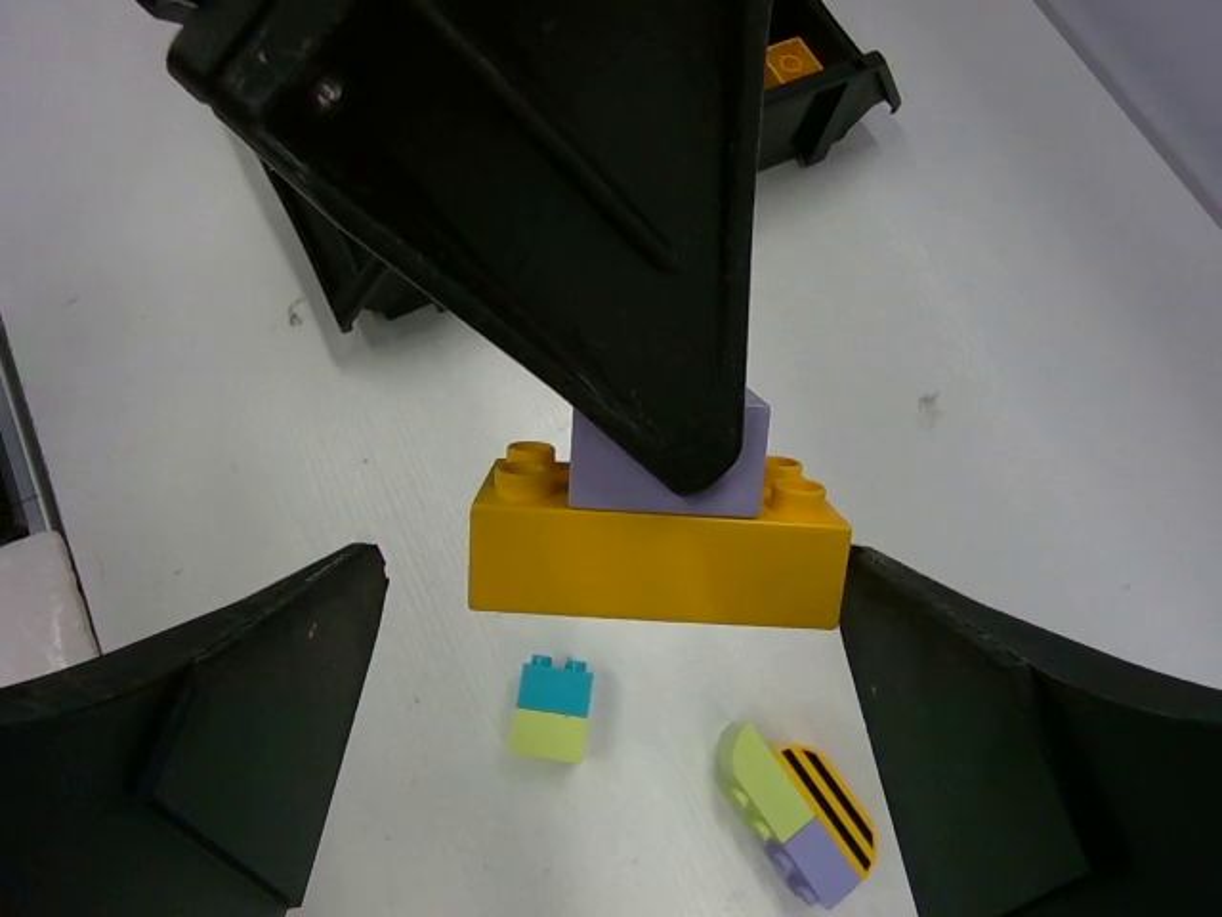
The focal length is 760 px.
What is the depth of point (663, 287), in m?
0.10
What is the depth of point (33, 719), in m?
0.07
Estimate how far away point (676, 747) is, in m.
0.35
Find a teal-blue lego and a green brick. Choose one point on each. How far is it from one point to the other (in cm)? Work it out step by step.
Teal-blue lego: at (548, 688), depth ~ 32.8 cm
Green brick: at (554, 736), depth ~ 32.2 cm
Offset in the image plane ~ 1.9 cm
Depth offset = 32.8 - 32.2 = 0.6 cm
Straight-line distance = sqrt(offset in the image plane**2 + depth offset**2) = sqrt(1.9**2 + 0.6**2) = 2.0 cm
